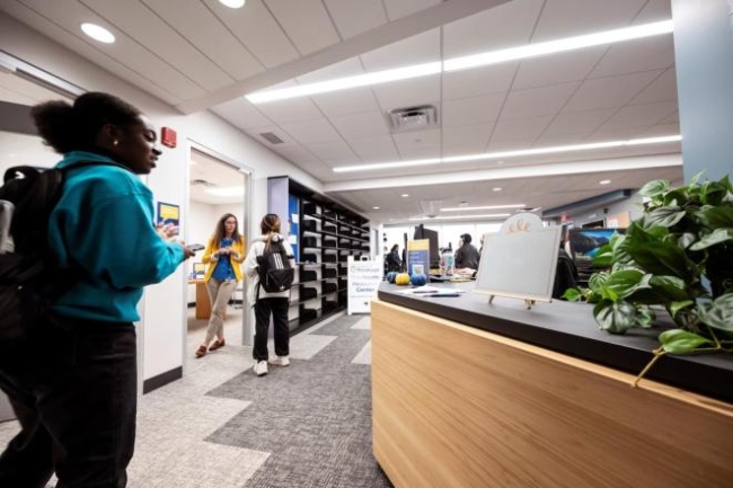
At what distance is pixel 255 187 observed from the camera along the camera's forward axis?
4148mm

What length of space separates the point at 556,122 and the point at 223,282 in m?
4.83

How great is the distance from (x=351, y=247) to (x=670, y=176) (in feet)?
23.3

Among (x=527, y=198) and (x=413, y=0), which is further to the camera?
(x=527, y=198)

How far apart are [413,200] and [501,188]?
7.71ft

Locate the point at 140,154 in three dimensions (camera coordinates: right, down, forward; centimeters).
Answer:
(-81, -32, 105)

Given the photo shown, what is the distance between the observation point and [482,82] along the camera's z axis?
3023 millimetres

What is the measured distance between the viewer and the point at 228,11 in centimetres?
186

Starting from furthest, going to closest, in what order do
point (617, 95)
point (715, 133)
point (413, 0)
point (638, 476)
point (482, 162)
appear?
point (482, 162)
point (617, 95)
point (413, 0)
point (715, 133)
point (638, 476)

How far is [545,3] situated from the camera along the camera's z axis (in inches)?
81.2

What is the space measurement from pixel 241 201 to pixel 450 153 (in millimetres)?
6070

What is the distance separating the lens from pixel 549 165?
18.9ft

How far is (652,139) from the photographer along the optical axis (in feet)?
15.4

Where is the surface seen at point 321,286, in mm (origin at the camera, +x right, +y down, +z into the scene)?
(-898, 864, 5934)

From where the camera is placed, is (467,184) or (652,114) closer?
(652,114)

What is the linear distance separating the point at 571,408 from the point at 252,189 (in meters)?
4.17

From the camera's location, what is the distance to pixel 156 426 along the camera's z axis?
1973 mm

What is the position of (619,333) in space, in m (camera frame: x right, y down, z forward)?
(0.51, 0.18, 0.60)

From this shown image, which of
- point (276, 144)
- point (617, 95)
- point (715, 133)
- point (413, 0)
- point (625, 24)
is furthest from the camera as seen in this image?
point (276, 144)

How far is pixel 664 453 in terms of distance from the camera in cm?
45

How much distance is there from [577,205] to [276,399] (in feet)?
33.2

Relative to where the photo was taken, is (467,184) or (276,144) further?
(467,184)

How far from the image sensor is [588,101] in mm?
3471
